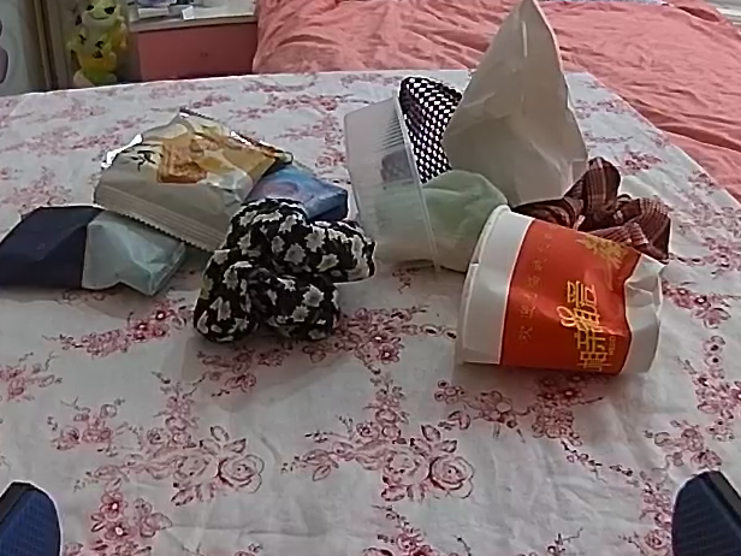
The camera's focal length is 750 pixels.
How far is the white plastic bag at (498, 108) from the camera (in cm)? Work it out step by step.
Actual span ≈ 6.8 cm
Edge pixels: (448, 123), (567, 89)
Span in the image = √((567 − 448)² + (123 − 89)²) = 124 px
Distance = focal length × actual span / span in the image = 750 × 6.8 / 124 = 41.1 cm
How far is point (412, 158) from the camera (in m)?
0.373
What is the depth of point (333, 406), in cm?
29.5
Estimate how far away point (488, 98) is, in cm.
38.6
